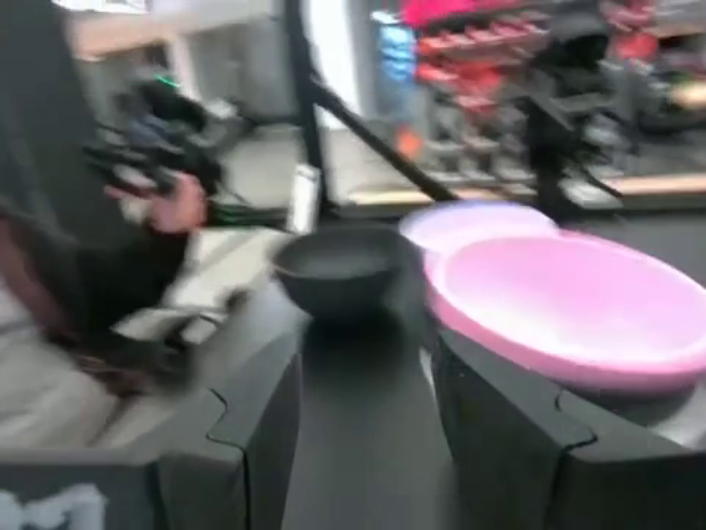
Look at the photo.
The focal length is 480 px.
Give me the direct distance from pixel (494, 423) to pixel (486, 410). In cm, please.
Roughly 0.3 cm in a straight line.
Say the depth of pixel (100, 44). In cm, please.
That's 465.1 cm.
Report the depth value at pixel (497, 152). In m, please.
Roughly 2.298 m.
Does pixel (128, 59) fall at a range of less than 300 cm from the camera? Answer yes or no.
No.
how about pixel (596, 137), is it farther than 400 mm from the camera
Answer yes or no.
Yes.
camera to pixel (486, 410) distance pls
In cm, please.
About 7.9 cm from the camera.
